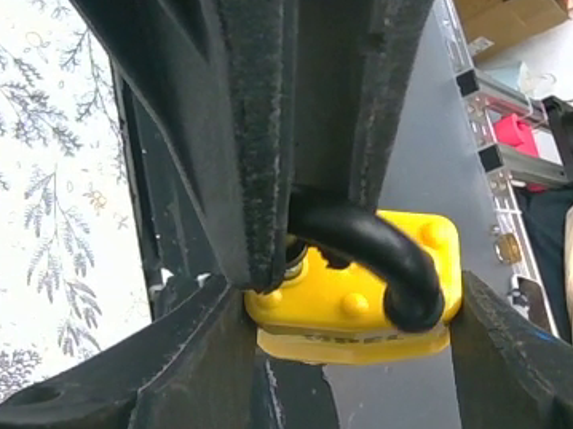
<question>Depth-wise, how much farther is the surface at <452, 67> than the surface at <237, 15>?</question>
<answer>Just about 73.7 cm.</answer>
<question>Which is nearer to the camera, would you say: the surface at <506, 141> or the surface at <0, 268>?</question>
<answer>Going with the surface at <0, 268>.</answer>
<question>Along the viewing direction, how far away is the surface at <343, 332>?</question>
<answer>Somewhere near 12.4 cm.</answer>
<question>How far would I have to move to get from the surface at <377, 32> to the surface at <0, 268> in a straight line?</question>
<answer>About 27.2 cm, straight-line.</answer>
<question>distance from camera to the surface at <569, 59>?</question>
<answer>About 211.4 cm.</answer>
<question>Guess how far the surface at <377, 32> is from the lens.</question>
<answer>The camera is 7.7 cm from the surface at <377, 32>.</answer>
